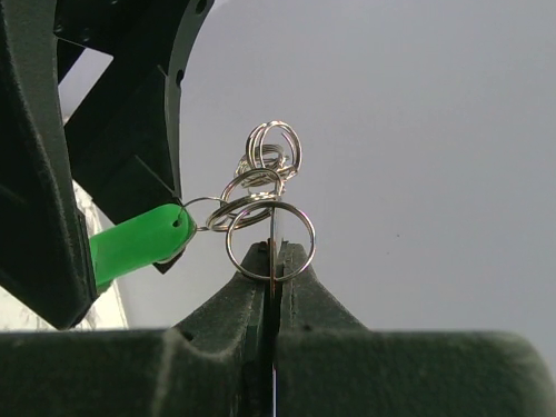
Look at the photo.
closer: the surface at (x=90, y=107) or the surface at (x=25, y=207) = The surface at (x=25, y=207).
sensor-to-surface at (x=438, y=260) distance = 61.3 cm.
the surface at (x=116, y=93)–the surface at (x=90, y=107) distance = 1.4 cm.
